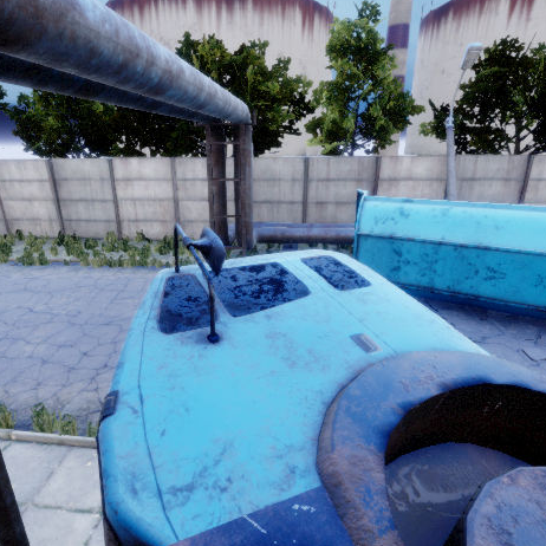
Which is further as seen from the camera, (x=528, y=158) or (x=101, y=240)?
(x=101, y=240)

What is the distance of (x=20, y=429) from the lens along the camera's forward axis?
227 inches

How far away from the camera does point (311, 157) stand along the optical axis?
1598 cm

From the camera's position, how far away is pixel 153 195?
1706 centimetres

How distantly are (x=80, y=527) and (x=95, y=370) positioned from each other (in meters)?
3.54

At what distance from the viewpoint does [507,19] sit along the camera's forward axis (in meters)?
72.2

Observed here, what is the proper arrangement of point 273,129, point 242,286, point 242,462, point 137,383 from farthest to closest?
point 273,129, point 242,286, point 137,383, point 242,462

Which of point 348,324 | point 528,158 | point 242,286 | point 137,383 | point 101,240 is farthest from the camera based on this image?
point 101,240

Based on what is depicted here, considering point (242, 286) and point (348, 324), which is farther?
point (242, 286)

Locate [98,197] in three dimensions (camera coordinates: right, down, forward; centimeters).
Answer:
(-816, -348, 1726)

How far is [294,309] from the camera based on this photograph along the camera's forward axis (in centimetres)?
265

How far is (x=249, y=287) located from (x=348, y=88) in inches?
787

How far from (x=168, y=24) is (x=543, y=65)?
70827 millimetres

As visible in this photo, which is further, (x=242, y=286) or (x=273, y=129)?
(x=273, y=129)

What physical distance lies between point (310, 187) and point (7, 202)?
1434 cm

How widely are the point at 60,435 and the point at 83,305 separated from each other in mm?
5651

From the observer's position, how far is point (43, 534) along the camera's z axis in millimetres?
4175

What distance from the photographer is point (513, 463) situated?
88.6 inches

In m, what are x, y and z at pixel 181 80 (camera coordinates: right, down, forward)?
(-1.16, -2.39, 4.73)

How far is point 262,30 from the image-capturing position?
7234 centimetres

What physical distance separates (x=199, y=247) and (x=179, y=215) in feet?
50.6

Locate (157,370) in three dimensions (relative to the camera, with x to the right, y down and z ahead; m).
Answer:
(-0.62, 0.53, 1.98)

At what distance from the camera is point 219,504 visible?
54.8 inches
